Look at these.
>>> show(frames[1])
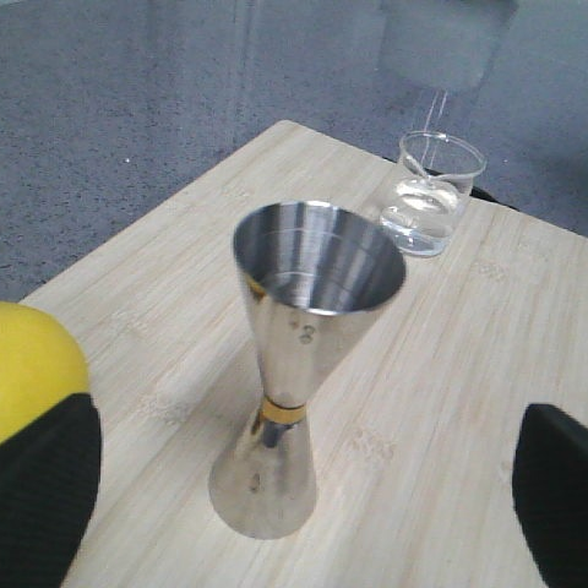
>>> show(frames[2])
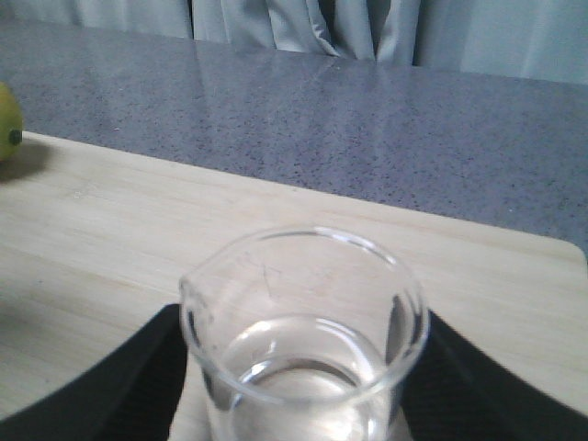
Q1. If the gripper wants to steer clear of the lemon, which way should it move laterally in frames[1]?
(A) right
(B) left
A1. (A) right

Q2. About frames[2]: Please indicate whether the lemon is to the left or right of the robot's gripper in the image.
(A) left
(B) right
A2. (A) left

